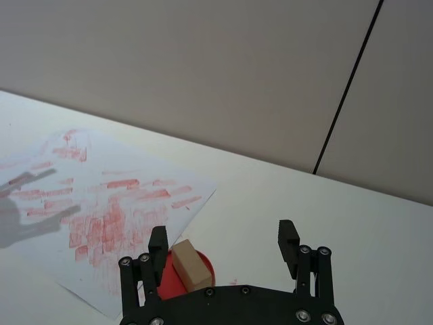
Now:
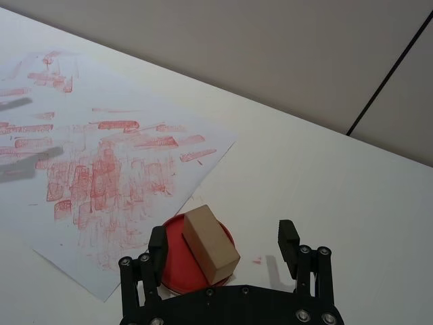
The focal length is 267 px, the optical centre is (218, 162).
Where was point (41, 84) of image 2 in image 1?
[63, 157]
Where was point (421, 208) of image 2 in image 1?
[377, 230]
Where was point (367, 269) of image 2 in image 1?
hidden
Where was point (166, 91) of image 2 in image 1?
[161, 152]
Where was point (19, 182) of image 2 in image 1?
[48, 234]
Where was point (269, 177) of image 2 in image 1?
[245, 214]
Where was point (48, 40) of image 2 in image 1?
[67, 121]
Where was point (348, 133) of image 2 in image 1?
[314, 172]
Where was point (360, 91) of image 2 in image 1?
[315, 138]
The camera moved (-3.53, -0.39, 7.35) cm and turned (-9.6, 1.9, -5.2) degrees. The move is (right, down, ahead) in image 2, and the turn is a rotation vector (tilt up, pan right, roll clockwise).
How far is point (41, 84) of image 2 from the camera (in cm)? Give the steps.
Same point in image 1: (63, 157)
Lens distortion: small
With the camera's turn undone = (63, 157) rotated by (9.6, -1.9, 5.2) degrees = (51, 96)
Shift in y = 96 - 84 = 12 px
Pixels from centre = 96 - 162 = -66 px
Depth = (focal length * move down - pixels from centre * move ahead) / shift = (267 * (-0.39) - (-66) * 7.35) / 12 = (-104.13 - (-485.1)) / 12 = 380.97 / 12 = 31.7 cm
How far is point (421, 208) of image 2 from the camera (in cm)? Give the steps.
Same point in image 1: (377, 230)
Lens distortion: small
With the camera's turn undone = (377, 230) rotated by (9.6, -1.9, 5.2) degrees = (356, 196)
Shift in x = 356 - 421 = -65 px
Pixels from centre = 356 - 218 = 138 px
Depth = (focal length * move right - pixels from centre * move ahead) / shift = (267 * (-3.53) - 138 * 7.35) / (-65) = (-942.51 - 1014.3) / (-65) = -1956.81 / (-65) = 30.1 cm
